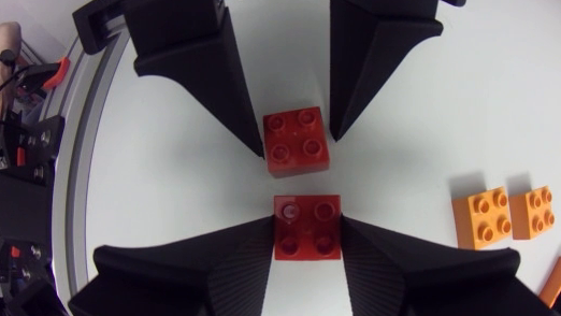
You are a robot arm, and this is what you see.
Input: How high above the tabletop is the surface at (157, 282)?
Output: approximately 9.7 centimeters
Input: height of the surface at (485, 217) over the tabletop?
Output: approximately 1.9 centimeters
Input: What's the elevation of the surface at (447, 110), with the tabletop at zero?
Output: approximately 0.0 centimeters
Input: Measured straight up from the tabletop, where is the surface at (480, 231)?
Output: approximately 2.0 centimeters
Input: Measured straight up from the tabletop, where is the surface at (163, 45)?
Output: approximately 8.8 centimeters
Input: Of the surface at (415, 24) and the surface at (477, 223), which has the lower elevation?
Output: the surface at (477, 223)
